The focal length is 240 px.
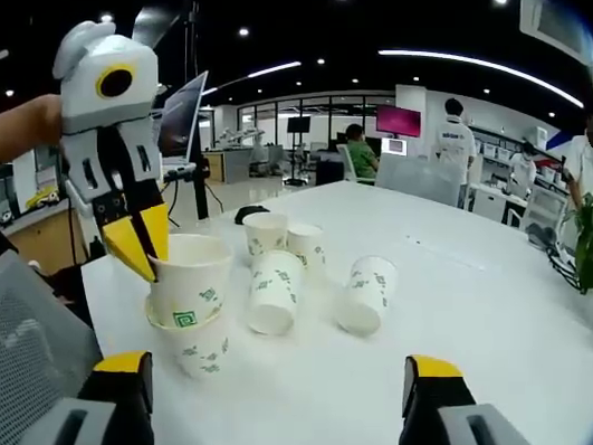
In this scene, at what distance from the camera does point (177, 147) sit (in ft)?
1.814

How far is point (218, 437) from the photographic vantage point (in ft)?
0.406

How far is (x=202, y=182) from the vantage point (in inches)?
27.29

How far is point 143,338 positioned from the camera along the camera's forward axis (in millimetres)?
218

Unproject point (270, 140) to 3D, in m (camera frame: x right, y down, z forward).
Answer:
(-0.586, -1.979, 5.414)

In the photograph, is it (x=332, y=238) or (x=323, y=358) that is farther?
(x=332, y=238)

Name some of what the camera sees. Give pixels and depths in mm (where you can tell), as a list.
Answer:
- white table [455,325]: 255 mm
- mesh chair [2,348]

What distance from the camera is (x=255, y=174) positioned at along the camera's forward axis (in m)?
4.930

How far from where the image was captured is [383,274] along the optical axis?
0.268 meters

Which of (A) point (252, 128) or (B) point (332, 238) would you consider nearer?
(B) point (332, 238)

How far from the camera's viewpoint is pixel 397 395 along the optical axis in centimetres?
17.0

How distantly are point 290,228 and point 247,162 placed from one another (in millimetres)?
4670

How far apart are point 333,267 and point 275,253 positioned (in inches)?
5.86

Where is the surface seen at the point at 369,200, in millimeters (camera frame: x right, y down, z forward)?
(276, -85, 868)

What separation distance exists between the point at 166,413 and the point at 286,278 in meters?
0.193

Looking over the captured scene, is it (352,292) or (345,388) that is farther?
(352,292)

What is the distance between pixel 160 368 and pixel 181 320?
109 millimetres

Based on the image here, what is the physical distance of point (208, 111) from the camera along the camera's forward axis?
16.606ft
